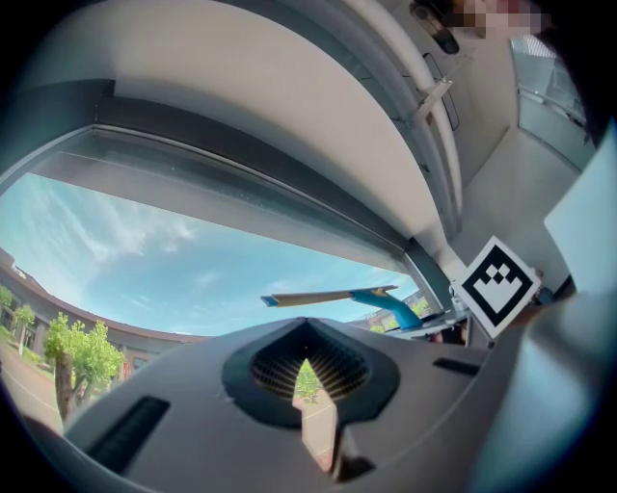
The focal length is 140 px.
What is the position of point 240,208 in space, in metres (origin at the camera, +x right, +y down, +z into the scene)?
(-0.221, -0.135, 0.464)

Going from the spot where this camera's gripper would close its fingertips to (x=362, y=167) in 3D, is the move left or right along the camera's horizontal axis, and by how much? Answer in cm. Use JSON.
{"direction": "right", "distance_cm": 19.6}

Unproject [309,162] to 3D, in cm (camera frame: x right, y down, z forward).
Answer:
(1.5, -27.2, 42.1)

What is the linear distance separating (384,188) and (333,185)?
24.8cm

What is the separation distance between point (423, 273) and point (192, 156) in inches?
50.67

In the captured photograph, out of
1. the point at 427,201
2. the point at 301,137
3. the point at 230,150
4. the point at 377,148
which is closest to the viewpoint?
the point at 230,150

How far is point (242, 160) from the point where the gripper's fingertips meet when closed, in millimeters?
392

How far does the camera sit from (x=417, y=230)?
2.953 ft

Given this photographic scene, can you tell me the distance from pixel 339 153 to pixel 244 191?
1.055 ft

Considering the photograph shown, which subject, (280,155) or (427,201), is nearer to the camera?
(280,155)

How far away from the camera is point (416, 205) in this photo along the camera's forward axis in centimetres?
68.8

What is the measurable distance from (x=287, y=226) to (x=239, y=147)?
1.056 ft

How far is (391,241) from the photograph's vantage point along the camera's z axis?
81.0 cm

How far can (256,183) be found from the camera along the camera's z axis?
0.378 metres

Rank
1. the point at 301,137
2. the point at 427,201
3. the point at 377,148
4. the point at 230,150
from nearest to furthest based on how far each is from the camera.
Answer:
the point at 230,150
the point at 301,137
the point at 377,148
the point at 427,201

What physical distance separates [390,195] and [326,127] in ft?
1.431

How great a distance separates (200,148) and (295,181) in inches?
10.81

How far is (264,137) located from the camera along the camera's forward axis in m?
0.334

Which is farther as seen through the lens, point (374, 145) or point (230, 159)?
point (374, 145)

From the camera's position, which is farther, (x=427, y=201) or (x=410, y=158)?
(x=427, y=201)

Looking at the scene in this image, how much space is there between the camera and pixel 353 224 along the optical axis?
23.93 inches

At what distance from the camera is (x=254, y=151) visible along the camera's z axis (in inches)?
13.28

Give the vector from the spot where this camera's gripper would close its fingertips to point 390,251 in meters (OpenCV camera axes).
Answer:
(0.573, -0.026, 0.795)

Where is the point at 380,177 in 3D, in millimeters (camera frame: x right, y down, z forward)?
(300, -282, 511)

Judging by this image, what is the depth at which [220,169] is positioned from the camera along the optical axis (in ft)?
1.051

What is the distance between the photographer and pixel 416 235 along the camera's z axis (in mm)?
949
